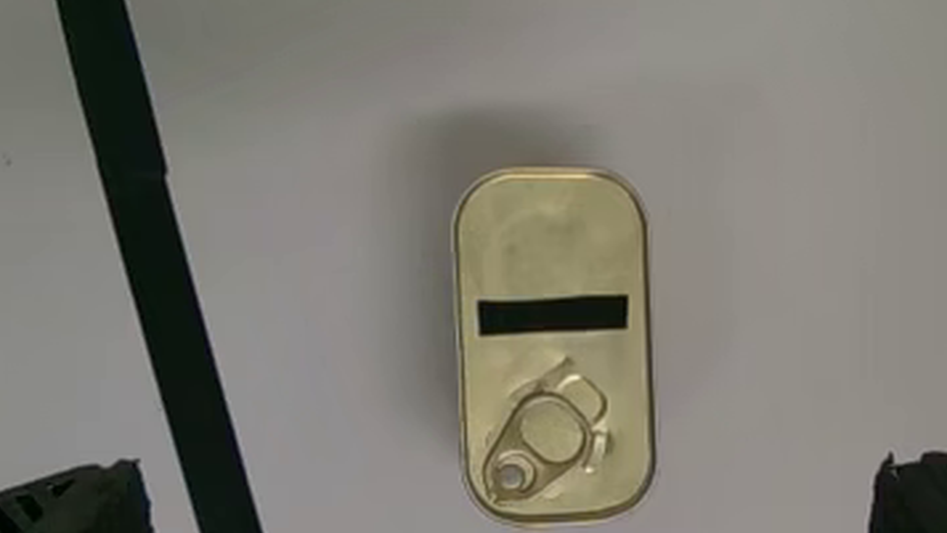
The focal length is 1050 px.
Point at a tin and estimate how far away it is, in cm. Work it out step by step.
Pixel: (555, 261)
Endpoints: (547, 167), (560, 522)
Size in pixels = √((560 - 547)² + (522 - 167)²) = 355 px
Physical size ≈ 10.1 cm
Depth = focal length × physical size / size in pixels = 1050 × 10.1 / 355 = 29.9 cm
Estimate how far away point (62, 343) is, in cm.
31.8
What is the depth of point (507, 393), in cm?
29.7
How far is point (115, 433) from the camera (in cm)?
32.0
